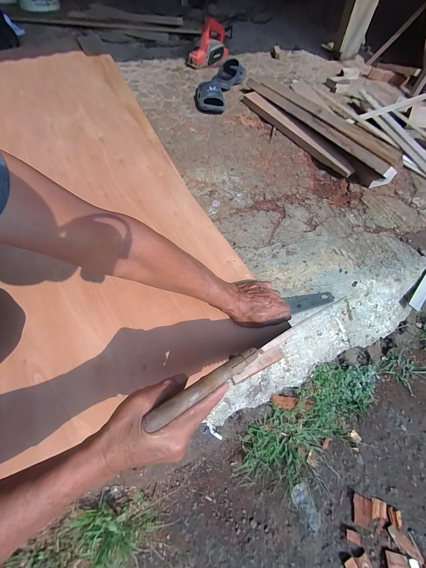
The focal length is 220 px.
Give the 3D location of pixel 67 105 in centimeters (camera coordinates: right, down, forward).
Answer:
(-57.6, -70.4, 86.1)

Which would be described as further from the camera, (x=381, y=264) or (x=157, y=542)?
(x=381, y=264)

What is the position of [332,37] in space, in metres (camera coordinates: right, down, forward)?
(0.780, -1.612, 1.428)

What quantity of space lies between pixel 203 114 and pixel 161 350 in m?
1.065

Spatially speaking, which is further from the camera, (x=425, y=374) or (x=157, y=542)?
(x=425, y=374)

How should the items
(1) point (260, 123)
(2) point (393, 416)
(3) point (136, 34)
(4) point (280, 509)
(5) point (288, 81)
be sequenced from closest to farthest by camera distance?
1. (4) point (280, 509)
2. (2) point (393, 416)
3. (1) point (260, 123)
4. (5) point (288, 81)
5. (3) point (136, 34)

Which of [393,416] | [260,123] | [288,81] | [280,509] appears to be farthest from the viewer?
[288,81]

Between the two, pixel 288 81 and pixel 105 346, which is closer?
pixel 105 346

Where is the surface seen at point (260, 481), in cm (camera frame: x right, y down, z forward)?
(10.2, 42.8, 47.1)

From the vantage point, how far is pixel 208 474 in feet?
1.551

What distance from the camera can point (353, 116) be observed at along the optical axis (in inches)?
40.37

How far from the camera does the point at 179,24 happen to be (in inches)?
52.90

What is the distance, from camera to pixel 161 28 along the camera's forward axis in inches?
53.15

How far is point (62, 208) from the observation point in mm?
211

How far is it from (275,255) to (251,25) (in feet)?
7.060

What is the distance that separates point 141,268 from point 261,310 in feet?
0.764

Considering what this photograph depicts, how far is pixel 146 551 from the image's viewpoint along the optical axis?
40.7 cm

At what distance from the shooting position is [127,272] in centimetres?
29.0

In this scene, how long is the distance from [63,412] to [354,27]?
2177mm

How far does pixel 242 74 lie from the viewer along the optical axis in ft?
3.847

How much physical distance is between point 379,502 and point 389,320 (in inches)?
16.13

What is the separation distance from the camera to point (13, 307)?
0.509 metres

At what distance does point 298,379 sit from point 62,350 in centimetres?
52.3
